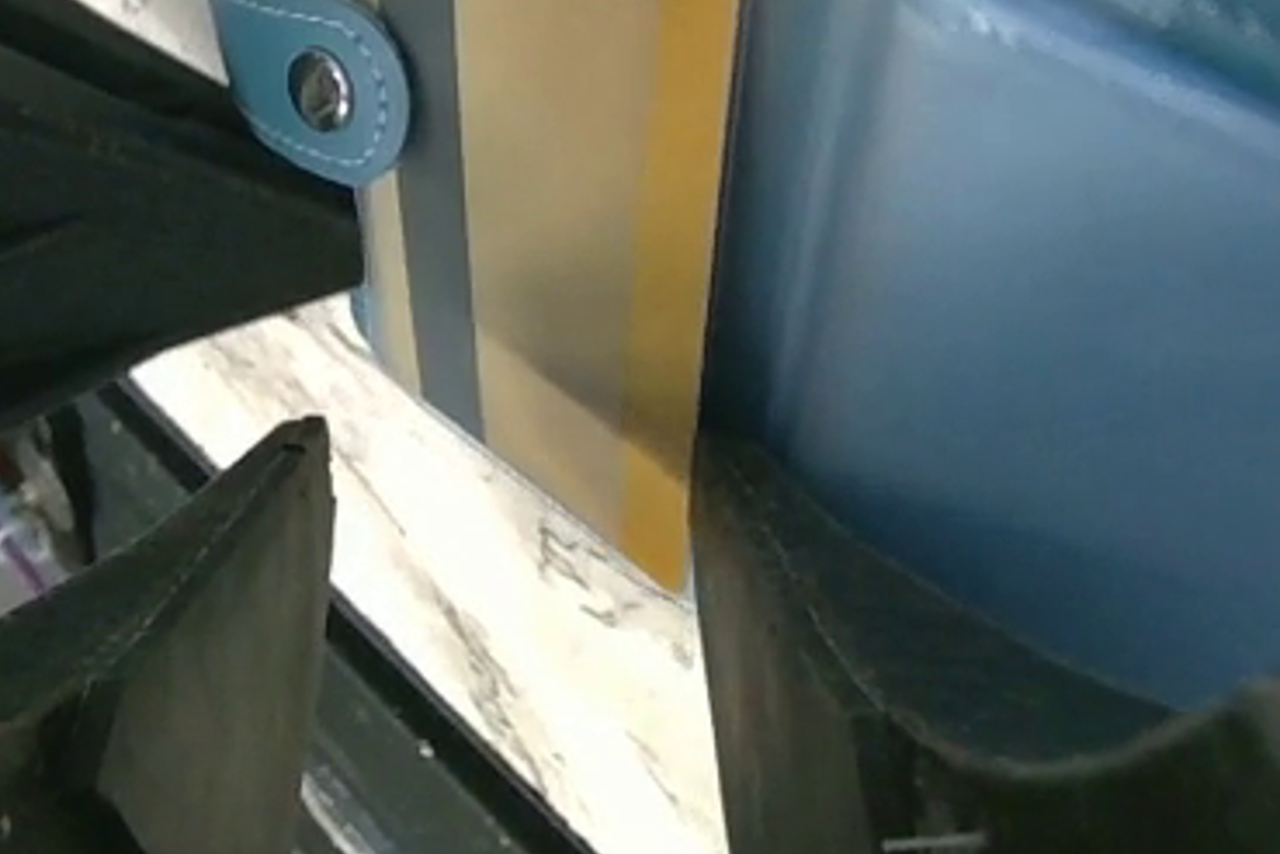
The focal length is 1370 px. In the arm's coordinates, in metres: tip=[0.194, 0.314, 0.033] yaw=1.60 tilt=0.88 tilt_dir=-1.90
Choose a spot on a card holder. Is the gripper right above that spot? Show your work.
Card holder: at (1195, 303)
Going straight down, the gripper lands at: (589, 408)
Error right in the picture ≈ 0.059 m
Error up in the picture ≈ 0.043 m
Picture right, in the arm's axes = (cos(yaw), sin(yaw)) = (cos(1.60), sin(1.60)) = (-0.029, 1.000)
Picture up, in the arm's axes = (-sin(yaw), cos(yaw)) = (-1.000, -0.029)
Move = error right × picture right + error up × picture up = 0.059 × (-0.029, 1.000) + 0.043 × (-1.000, -0.029) = (-0.045, 0.058) m
New position = tip + move = (0.194, 0.314) + (-0.045, 0.058) = (0.149, 0.372) m
Length of the move = √((-0.045)² + 0.058²) = 0.073 m
Lined up (within 0.02 m)? 0.073 ≥ 0.02, so no
